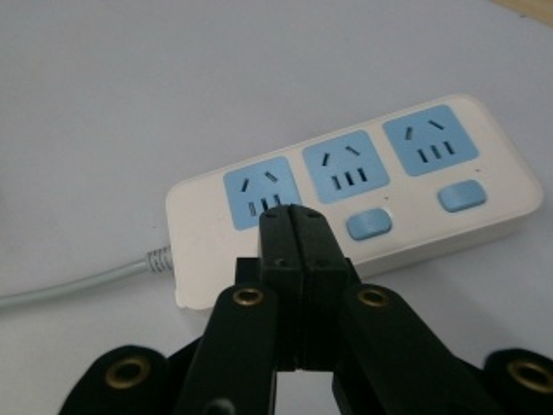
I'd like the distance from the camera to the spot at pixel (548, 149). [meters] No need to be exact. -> 0.20 meters.
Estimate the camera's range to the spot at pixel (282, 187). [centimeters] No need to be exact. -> 19 centimeters.
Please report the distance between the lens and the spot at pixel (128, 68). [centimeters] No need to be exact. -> 29 centimeters.
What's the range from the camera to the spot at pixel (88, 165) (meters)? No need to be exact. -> 0.25 meters.
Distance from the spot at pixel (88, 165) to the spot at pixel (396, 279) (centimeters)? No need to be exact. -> 21 centimeters.
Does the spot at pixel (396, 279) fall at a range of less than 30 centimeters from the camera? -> Yes.
